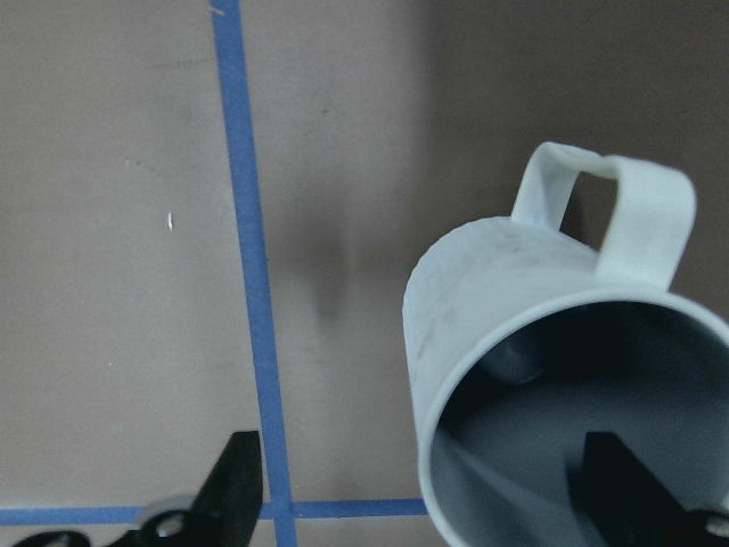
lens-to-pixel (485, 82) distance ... 0.19 metres
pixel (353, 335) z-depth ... 0.22 metres
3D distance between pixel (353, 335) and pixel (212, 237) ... 0.07 metres
